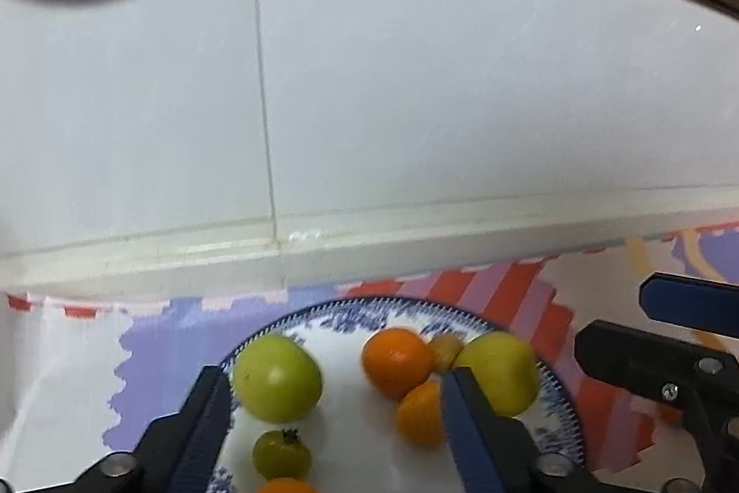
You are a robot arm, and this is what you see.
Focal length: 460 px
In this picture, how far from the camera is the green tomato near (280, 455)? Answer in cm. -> Roughly 20.6 cm from the viewpoint.
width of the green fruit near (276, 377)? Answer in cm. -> About 4.7 cm across.
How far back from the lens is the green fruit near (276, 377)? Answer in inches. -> 9.0 in or so.
